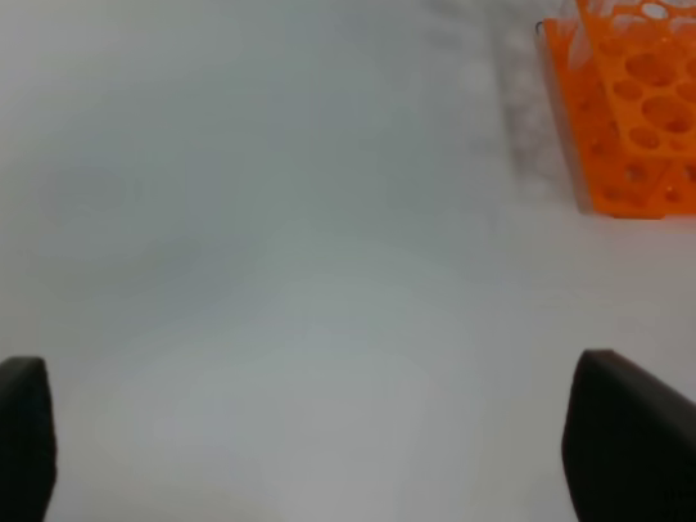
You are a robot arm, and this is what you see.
### Is the test tube rack @ (626, 107) further left than the gripper is? (yes/no)
No

### How much does the wrist need to advance for the fingertips to be even with the test tube rack @ (626, 107)? Report lengths in millimetres. Tell me briefly.
Around 348 mm forward.

